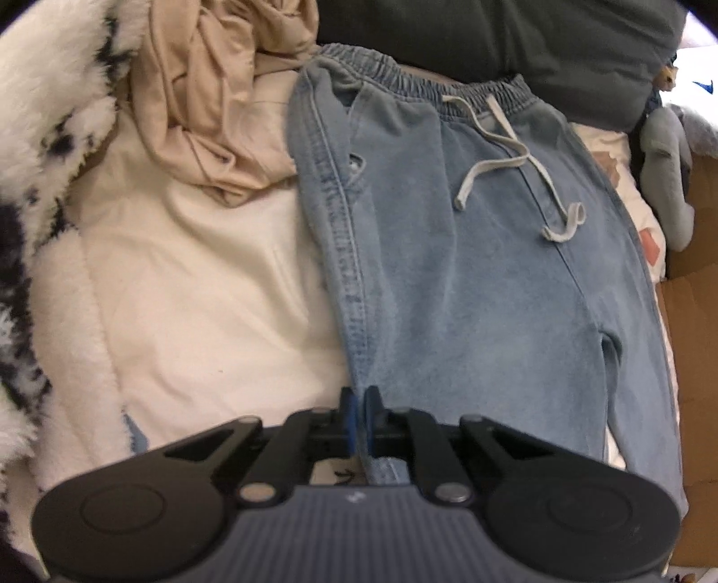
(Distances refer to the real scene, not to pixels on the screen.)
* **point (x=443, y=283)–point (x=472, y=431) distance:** 6 inches.
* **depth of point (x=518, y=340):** 9 inches.
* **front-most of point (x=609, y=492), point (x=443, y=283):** Point (x=609, y=492).
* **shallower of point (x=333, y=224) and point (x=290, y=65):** Point (x=333, y=224).
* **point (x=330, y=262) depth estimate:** 7 inches.
